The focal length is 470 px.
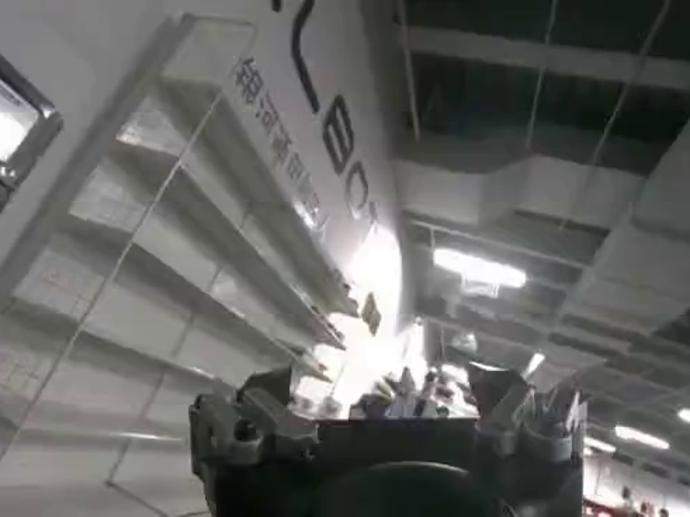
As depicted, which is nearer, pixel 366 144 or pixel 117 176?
pixel 117 176

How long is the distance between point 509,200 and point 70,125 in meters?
4.247

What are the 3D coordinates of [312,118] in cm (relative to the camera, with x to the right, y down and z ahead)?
(-22.6, -98.6, 332.0)

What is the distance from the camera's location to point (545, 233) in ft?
18.110

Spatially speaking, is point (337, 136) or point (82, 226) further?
point (337, 136)

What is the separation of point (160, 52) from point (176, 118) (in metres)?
0.257

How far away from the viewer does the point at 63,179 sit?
5.534 feet

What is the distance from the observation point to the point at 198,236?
2.425m

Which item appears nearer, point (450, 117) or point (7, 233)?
point (7, 233)

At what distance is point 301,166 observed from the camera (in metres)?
3.340

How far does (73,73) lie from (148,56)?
13.65 inches

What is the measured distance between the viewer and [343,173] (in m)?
4.046

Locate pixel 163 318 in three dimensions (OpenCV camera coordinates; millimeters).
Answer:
(-922, 304, 2398)

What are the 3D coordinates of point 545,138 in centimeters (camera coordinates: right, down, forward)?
(191.7, -114.3, 437.2)

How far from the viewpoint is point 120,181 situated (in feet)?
6.129

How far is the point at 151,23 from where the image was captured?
1845mm

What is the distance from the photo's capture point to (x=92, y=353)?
2034mm

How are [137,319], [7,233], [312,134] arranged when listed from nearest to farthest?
[7,233] → [137,319] → [312,134]

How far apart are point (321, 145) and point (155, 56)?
5.701ft

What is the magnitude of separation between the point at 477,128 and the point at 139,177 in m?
3.753

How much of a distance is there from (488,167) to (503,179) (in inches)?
8.14

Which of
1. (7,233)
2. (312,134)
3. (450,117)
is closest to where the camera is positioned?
(7,233)

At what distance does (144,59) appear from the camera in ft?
6.106
